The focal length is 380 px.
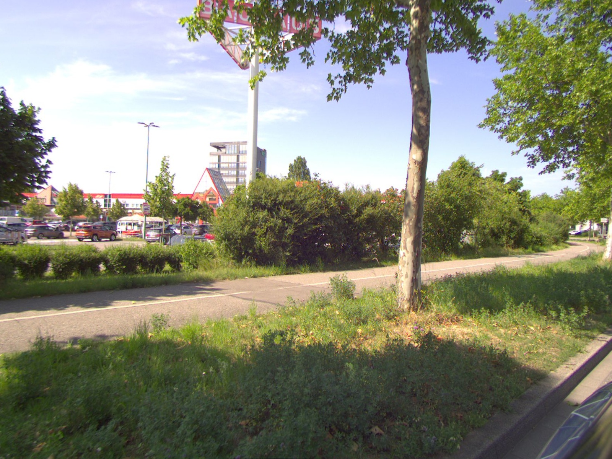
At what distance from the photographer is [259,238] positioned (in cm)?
1175

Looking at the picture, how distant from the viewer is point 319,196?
14.3m

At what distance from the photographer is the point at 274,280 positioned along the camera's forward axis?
10.1m

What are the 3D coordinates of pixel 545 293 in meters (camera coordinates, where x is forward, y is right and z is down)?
(7.97, 4.76, 1.23)

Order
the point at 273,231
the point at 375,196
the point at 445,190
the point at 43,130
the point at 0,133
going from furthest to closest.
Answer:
1. the point at 445,190
2. the point at 375,196
3. the point at 273,231
4. the point at 43,130
5. the point at 0,133

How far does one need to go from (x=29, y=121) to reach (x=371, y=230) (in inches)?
513

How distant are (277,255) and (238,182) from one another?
259 centimetres

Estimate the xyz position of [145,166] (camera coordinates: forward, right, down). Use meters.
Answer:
(39.97, -17.39, -6.50)

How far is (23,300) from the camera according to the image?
267 inches

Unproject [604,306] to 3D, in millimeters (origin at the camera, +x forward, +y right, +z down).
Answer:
(7014, 5180, 1286)

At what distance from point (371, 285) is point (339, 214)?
6846mm

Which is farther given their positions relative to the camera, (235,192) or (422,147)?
(235,192)

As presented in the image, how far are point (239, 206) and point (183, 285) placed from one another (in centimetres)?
417

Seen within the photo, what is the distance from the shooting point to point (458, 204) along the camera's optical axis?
22.1 m

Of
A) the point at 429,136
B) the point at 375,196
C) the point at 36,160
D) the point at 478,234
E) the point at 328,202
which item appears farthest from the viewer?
the point at 478,234

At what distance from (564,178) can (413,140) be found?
30122mm

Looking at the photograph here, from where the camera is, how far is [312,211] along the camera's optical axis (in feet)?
43.9

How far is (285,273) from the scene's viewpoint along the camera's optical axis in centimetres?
1181

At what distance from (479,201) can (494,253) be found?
4064 millimetres

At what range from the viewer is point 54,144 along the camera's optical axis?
826cm

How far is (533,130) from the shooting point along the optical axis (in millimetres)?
16819

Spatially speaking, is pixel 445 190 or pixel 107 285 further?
pixel 445 190

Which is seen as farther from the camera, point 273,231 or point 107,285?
point 273,231
